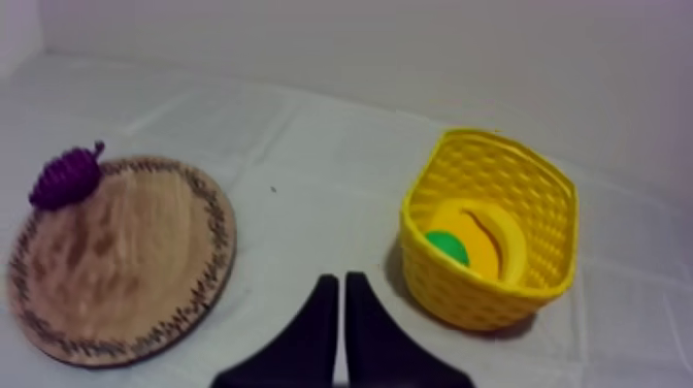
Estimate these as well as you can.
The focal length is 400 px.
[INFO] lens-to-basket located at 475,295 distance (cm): 33.4
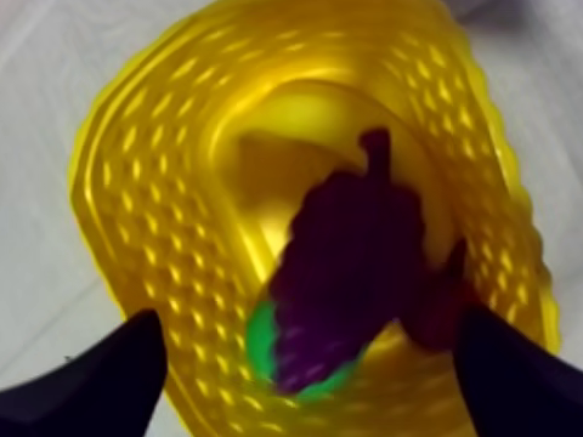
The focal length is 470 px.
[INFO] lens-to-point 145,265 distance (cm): 21.6
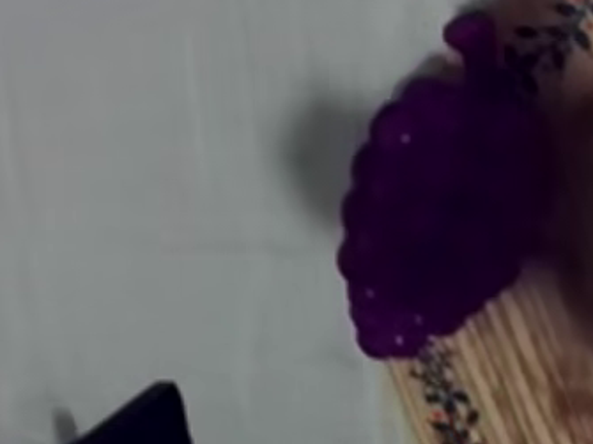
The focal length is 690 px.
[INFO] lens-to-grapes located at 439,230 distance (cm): 20.7
